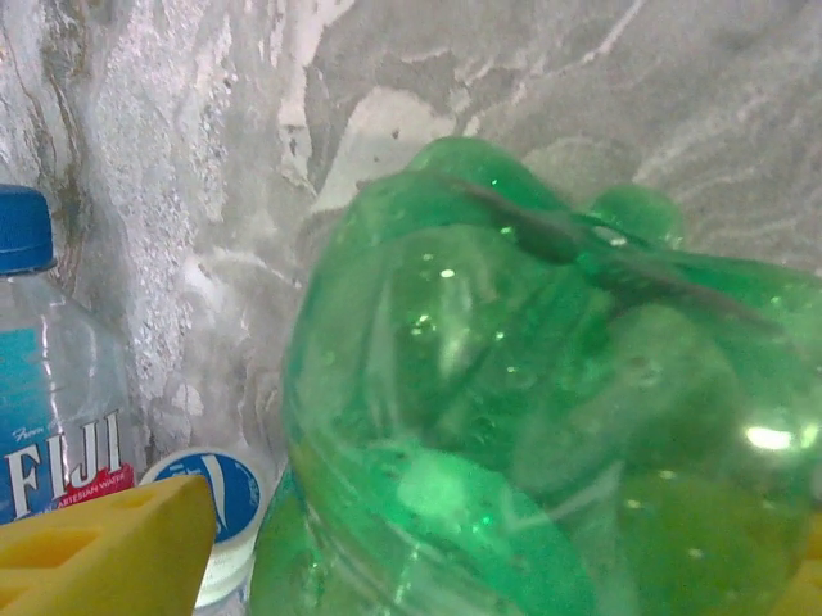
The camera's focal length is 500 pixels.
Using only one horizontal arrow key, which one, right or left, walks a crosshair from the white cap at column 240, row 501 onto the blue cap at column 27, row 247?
left

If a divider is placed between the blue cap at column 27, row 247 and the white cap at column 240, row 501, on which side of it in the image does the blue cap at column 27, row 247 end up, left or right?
left

